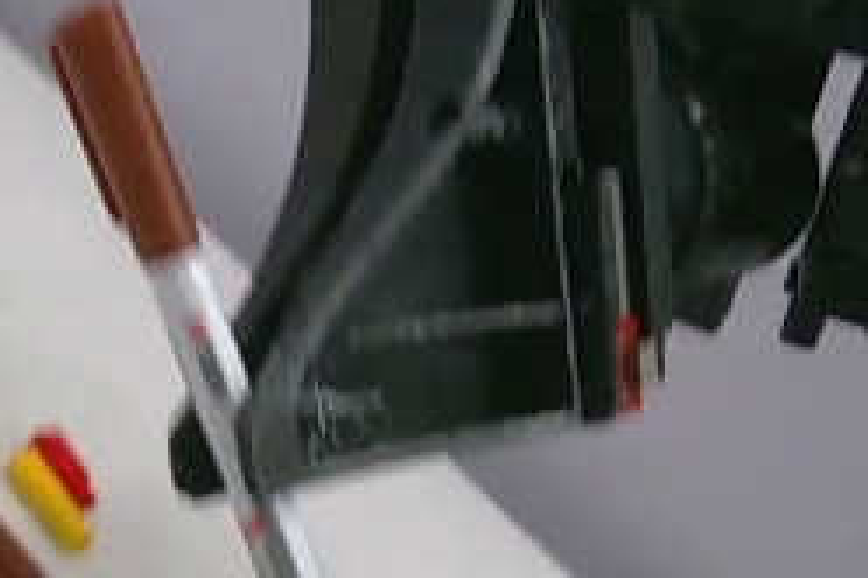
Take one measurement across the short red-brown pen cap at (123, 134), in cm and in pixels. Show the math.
Actual size ~ 3.9 cm
Endpoints: (76, 7), (168, 253)
Size in the image = sqrt((168 - 76)**2 + (253 - 7)**2) = 263 px
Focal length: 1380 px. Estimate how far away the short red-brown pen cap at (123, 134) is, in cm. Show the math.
Depth = focal length * actual size / size in the image = 1380 * 3.9 / 263 = 20.5 cm
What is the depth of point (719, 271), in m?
0.335
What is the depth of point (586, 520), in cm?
75.6
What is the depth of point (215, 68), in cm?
78.2
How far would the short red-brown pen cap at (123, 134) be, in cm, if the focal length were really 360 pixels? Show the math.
Depth = focal length * actual size / size in the image = 360 * 3.9 / 263 = 5.3 cm
